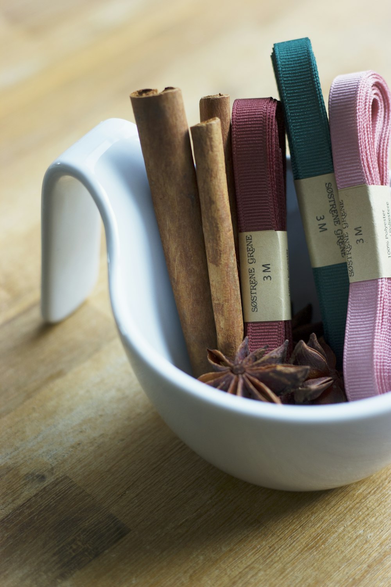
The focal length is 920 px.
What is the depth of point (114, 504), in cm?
24.2
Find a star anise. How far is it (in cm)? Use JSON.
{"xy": [255, 373], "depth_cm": 22.7}
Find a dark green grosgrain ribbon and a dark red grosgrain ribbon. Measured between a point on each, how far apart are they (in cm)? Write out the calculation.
Dark green grosgrain ribbon: at (311, 165), depth: about 24.4 cm
Dark red grosgrain ribbon: at (260, 188), depth: about 24.1 cm
Gap across the image: about 1.5 cm
Depth gap = 24.4 - 24.1 = 0.3 cm
Total distance = sqrt(gap across the image^2 + depth gap^2) = sqrt(1.5^2 + 0.3^2) = 1.5 cm
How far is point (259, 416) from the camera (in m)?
0.197
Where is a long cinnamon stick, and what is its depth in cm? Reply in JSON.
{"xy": [177, 214], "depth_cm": 23.8}
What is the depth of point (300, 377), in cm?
22.4
